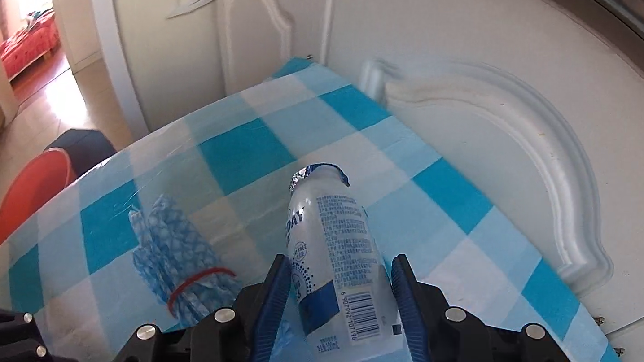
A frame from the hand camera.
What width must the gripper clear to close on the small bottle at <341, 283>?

It's about 37 mm across.

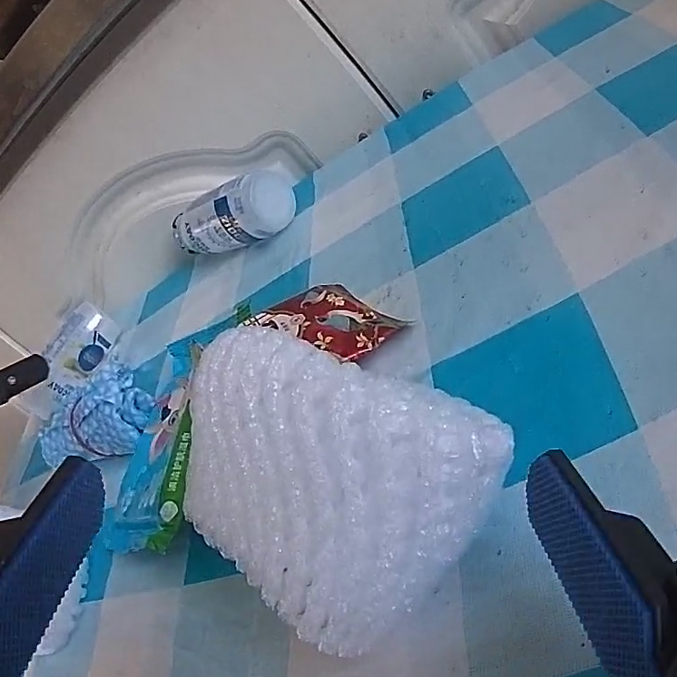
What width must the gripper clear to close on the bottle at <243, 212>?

It's about 40 mm across.

